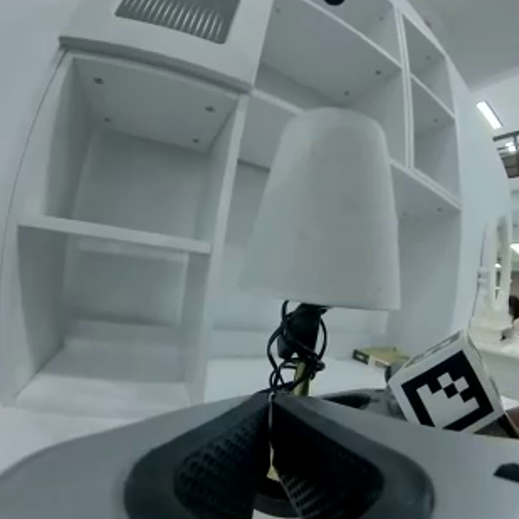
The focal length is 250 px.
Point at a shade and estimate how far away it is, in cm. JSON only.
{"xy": [326, 215], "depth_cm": 17.6}
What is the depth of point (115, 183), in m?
0.473
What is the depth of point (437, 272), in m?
0.695
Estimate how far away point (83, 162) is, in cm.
42.5
